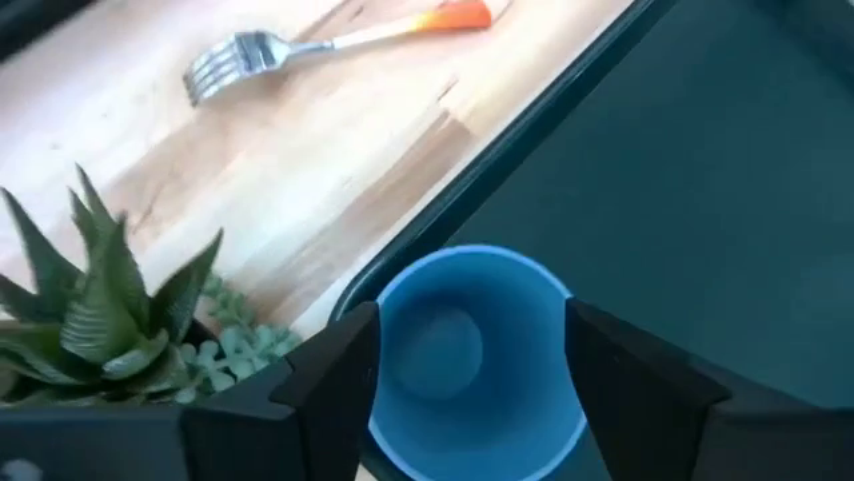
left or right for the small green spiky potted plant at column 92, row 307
Should be left.
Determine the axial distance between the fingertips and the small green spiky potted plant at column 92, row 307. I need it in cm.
Still 2.0 centimetres.
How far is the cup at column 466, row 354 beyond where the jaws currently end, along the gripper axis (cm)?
11.5 centimetres.
